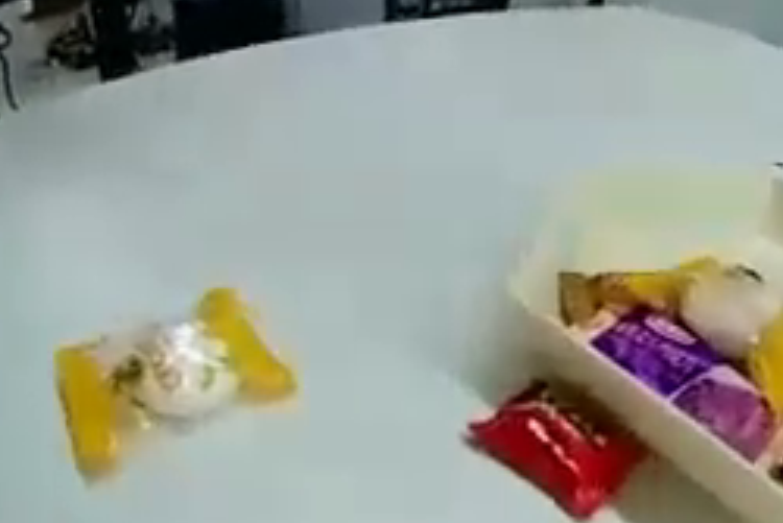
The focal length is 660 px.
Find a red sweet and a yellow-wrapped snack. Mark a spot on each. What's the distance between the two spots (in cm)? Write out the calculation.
Red sweet: at (552, 436), depth ~ 18.5 cm
Yellow-wrapped snack: at (161, 374), depth ~ 19.6 cm
Difference across the image ~ 11.9 cm
Depth difference = 19.6 - 18.5 = 1.1 cm
Total distance = sqrt(difference across the image**2 + depth difference**2) = sqrt(11.9**2 + 1.1**2) = 12.0 cm
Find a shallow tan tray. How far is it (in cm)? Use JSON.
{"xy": [609, 223], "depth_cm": 27.1}
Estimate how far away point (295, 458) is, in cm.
19.3
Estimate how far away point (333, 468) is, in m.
0.190
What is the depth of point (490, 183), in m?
0.345
